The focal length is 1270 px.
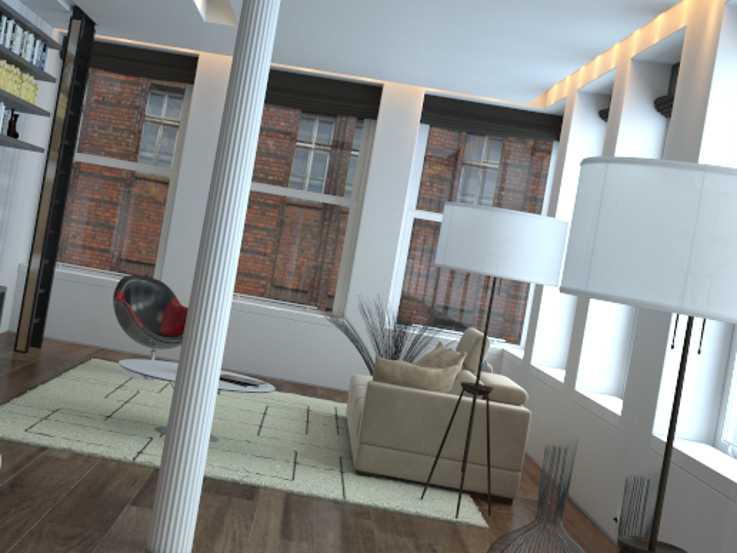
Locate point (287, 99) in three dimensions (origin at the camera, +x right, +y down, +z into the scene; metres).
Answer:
(-0.79, -1.75, 12.42)

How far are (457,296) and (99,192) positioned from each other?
3.72 meters

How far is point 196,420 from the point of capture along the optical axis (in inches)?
205

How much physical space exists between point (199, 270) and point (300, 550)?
142 cm

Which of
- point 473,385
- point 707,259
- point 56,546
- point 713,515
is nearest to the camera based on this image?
point 707,259

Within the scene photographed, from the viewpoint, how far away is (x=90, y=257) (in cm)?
1254

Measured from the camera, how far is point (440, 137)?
41.6 ft

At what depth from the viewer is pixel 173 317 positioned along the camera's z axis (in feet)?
35.7

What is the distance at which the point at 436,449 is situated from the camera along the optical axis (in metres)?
7.85

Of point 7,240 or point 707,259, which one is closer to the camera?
point 707,259

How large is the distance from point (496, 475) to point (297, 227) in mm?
5251

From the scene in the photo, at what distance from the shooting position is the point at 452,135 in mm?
12677

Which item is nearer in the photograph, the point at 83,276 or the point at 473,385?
the point at 473,385

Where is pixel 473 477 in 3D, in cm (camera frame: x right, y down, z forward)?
(63, 122, 785)

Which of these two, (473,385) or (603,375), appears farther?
(603,375)

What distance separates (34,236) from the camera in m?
10.8

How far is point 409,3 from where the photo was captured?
8176 millimetres

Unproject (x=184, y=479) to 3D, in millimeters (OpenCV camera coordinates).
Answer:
(-757, 837, 5211)

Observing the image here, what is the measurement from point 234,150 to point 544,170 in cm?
789

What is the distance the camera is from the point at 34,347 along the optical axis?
1131 centimetres

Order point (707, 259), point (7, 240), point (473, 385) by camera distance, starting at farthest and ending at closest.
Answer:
1. point (7, 240)
2. point (473, 385)
3. point (707, 259)

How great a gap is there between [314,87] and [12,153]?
10.1 feet

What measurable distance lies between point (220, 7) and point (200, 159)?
234 centimetres
